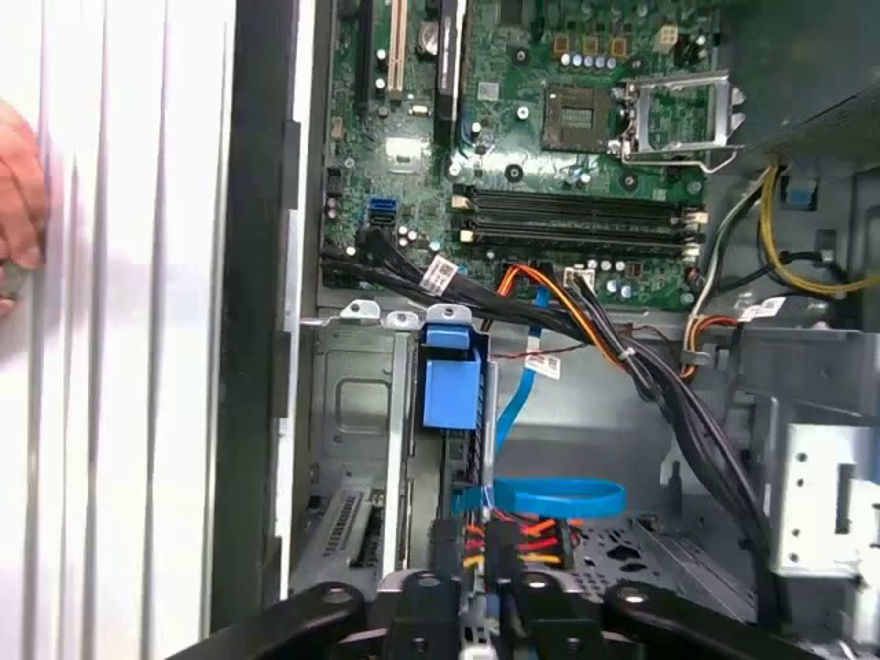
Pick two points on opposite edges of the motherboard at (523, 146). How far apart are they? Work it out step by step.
True size ≈ 23.7 cm
Edges: (328, 136), (700, 155)
Apparent size = √((700 − 328)² + (155 − 136)²) = 372 px
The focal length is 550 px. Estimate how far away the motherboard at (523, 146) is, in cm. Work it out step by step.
Depth = focal length × true size ÷ apparent size = 550 × 23.7 ÷ 372 = 35.0 cm
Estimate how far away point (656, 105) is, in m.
0.351
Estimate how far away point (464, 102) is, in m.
0.345
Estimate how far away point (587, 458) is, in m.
0.376
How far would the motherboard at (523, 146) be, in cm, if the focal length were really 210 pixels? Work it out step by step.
Depth = focal length × true size ÷ apparent size = 210 × 23.7 ÷ 372 = 13.4 cm
